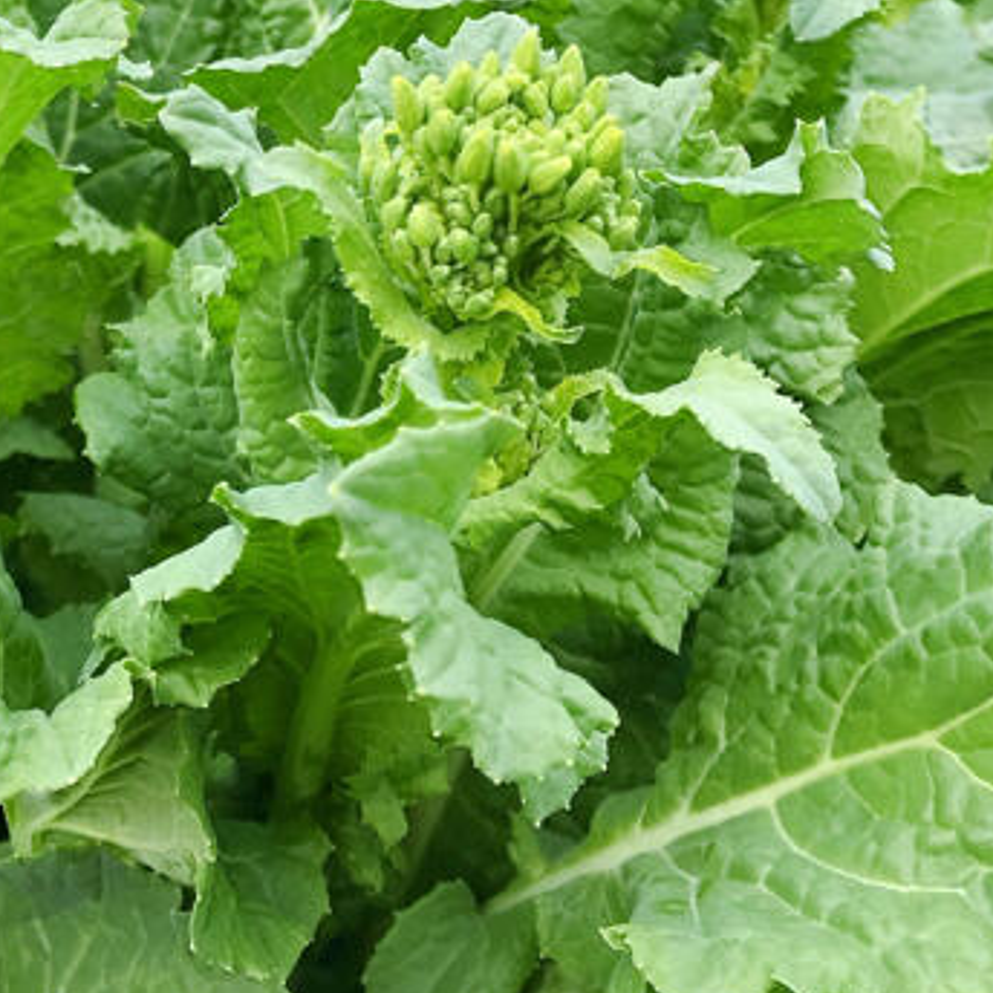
### Which lies at a shorter distance from the camera: the thick leaf stem located at (313, 725) or the rapeseed flower bud cluster located at (497, 183)? Reply in plain English.
The rapeseed flower bud cluster, by the look of it.

### To grasp the rapeseed flower bud cluster located at (497, 183), what opening width is needed? Reply in plain English.
5.4cm wide.

